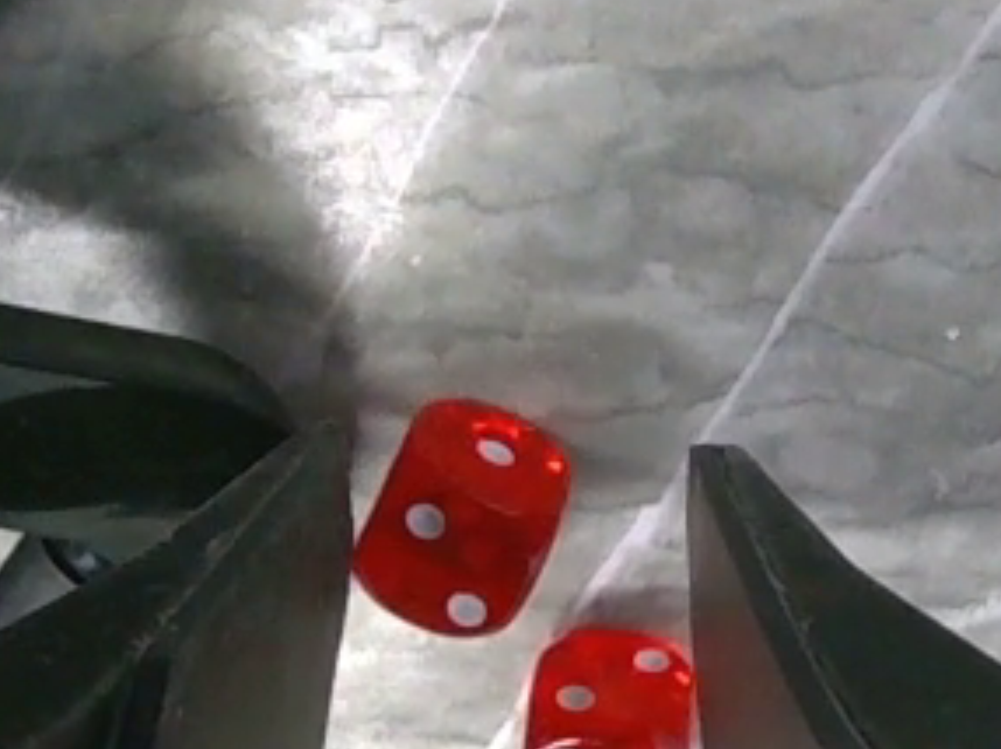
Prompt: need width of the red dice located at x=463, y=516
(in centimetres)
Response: Looks like 1.8 centimetres.

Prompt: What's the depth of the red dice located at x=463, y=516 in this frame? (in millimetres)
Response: Approximately 152 millimetres.

